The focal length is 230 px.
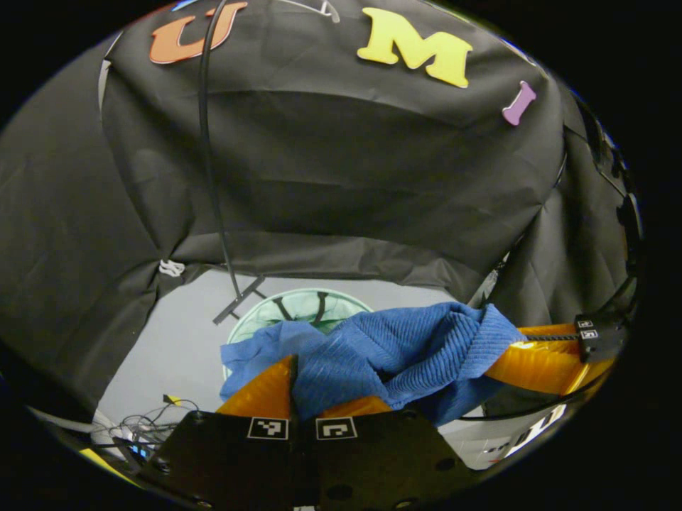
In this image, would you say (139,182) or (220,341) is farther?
(220,341)

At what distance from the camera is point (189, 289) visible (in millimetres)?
948

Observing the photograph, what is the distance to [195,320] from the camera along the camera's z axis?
86.4 centimetres

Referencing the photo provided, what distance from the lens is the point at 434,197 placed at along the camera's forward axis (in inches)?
27.70

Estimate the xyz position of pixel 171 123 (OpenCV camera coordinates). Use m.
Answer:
(-0.468, -0.455, 0.409)

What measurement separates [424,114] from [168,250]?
113.1 centimetres

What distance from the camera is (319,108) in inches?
17.95

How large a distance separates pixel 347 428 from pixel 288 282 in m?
1.01

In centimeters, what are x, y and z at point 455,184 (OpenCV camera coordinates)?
(38.9, -26.6, 65.6)

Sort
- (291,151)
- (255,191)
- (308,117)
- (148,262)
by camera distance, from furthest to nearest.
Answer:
(148,262) → (255,191) → (291,151) → (308,117)

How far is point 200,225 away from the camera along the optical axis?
785 mm

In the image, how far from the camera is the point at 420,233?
835mm

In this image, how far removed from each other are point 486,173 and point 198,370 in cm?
142.7

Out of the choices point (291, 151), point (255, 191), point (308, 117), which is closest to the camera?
point (308, 117)

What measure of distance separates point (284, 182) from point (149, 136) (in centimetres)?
49.6

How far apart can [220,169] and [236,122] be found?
17.7cm

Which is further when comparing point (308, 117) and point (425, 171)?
point (425, 171)

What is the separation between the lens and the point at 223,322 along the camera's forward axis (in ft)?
2.91

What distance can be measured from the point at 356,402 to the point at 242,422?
0.05 metres

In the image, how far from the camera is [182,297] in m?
0.92

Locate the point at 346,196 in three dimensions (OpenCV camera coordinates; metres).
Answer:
(0.020, -0.206, 0.685)

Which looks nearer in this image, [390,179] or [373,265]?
[390,179]

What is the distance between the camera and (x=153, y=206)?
615 mm
